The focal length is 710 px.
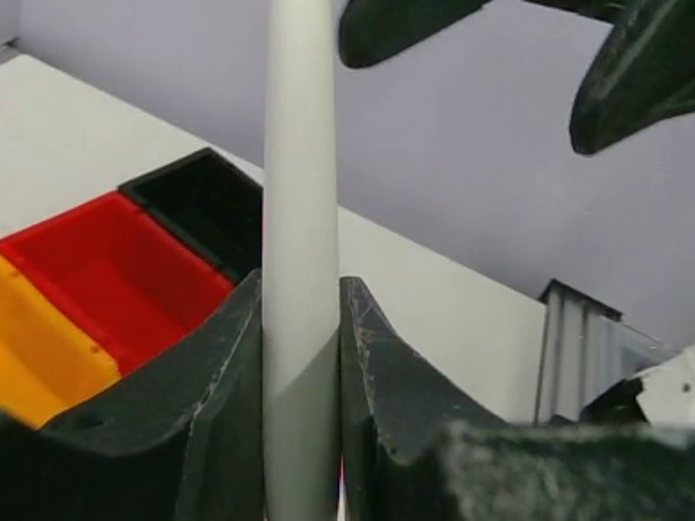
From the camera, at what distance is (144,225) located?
0.592 meters

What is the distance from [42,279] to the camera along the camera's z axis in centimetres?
51.4

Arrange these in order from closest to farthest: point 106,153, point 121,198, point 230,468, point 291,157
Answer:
point 230,468
point 291,157
point 121,198
point 106,153

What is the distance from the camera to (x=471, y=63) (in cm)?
73.5

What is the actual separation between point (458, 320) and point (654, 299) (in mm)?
251

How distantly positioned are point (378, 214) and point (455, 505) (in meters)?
0.846

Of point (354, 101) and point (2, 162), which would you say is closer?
point (2, 162)

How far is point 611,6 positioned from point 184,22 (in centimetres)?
69.2

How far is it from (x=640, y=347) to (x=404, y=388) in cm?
82.5

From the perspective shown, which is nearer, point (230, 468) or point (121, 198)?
point (230, 468)

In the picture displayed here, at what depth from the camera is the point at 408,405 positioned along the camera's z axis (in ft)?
0.266

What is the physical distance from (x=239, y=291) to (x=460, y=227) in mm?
741

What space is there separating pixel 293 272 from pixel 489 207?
2.423 ft

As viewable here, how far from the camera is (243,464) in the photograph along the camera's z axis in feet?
0.307

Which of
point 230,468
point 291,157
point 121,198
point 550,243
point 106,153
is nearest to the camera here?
point 230,468

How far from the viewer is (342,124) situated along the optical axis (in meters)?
0.818

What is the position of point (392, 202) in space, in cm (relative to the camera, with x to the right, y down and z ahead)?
(5.4, -7.1, 85.8)

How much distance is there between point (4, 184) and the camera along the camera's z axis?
26.66 inches

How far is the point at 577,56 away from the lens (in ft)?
2.296

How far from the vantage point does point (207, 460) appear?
0.069 meters

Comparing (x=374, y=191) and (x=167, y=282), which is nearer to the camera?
(x=167, y=282)

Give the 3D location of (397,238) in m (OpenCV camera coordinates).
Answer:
(0.058, -0.027, 0.830)

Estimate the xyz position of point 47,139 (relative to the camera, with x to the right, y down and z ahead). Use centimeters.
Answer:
(-32.3, -13.0, 74.3)
